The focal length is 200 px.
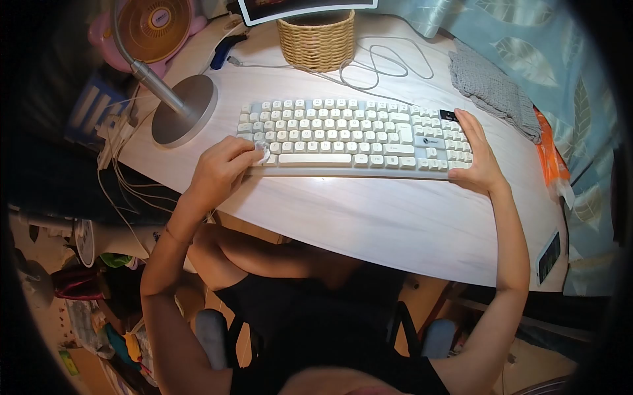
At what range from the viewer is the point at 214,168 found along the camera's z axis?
0.734ft

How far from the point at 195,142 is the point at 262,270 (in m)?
0.341

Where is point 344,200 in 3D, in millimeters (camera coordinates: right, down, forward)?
(37, 8, 288)

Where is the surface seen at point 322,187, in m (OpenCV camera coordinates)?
(0.006, -0.011, 0.295)

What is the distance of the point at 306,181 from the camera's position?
29.8 cm

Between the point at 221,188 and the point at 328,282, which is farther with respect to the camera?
the point at 328,282

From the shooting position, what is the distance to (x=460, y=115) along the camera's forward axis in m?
0.265

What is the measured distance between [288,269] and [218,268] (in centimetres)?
18.2

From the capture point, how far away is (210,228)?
0.438m

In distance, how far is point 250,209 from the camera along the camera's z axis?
0.297m

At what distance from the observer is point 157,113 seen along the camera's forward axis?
1.070 ft

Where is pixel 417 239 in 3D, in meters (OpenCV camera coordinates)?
(0.148, 0.066, 0.271)

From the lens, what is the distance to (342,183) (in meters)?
0.293

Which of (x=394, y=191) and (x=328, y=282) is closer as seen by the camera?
(x=394, y=191)

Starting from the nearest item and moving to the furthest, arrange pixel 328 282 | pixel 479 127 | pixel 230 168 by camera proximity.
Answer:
pixel 230 168, pixel 479 127, pixel 328 282

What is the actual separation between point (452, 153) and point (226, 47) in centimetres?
54.1

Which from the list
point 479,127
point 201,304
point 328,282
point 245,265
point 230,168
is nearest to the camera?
point 230,168

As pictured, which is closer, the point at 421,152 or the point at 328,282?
the point at 421,152

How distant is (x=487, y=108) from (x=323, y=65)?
379 mm

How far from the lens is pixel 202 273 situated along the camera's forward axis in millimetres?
437

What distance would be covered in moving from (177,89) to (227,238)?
38.8cm

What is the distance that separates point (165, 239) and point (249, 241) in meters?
0.240

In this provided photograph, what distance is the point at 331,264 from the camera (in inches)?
20.14
